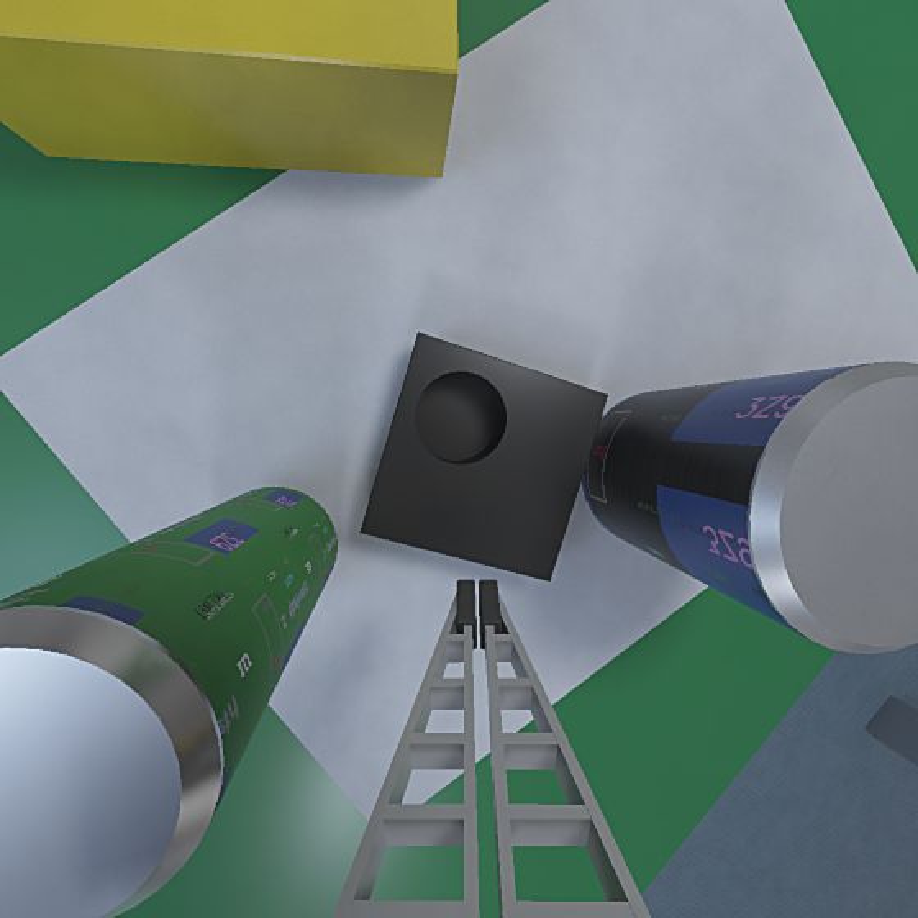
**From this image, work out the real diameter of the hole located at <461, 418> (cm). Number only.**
3.7

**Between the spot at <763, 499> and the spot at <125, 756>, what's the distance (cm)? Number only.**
13.1

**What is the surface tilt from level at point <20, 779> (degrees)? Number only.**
0

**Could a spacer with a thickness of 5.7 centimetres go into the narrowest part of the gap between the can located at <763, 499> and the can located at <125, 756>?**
yes

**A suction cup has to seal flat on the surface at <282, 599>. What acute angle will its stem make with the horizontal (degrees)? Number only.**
0

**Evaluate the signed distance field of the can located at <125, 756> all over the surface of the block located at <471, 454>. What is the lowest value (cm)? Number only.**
1.3

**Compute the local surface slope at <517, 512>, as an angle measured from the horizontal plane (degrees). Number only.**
0

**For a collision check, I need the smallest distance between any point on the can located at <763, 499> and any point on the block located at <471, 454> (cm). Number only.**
0.5

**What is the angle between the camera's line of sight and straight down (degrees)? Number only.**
9

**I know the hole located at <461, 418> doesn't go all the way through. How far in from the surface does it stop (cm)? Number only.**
2.0

